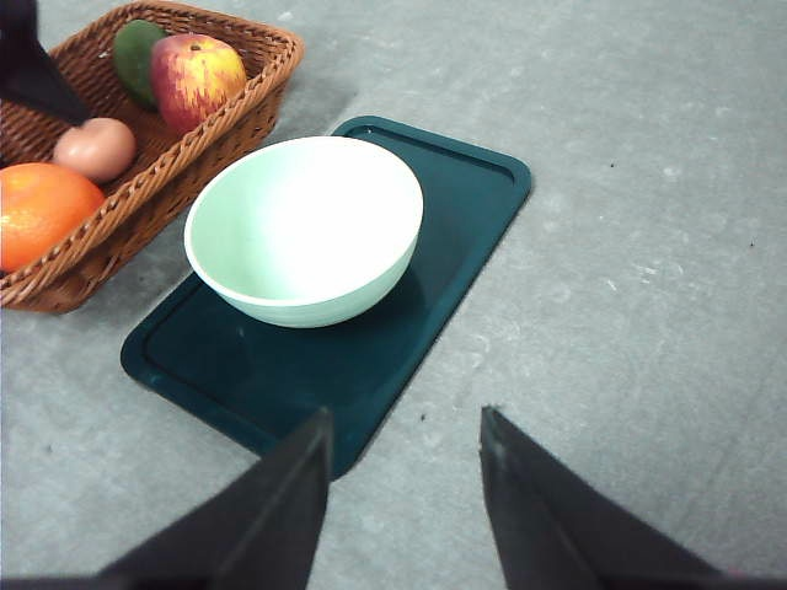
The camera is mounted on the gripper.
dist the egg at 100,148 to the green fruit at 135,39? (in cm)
Roughly 10.9 cm.
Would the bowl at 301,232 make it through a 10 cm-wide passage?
Nope.
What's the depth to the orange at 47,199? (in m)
Roughly 0.330 m.
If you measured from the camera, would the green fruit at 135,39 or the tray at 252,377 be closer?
The tray.
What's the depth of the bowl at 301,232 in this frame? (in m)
Roughly 0.366 m.
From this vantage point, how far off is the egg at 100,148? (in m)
Roughly 0.390 m.
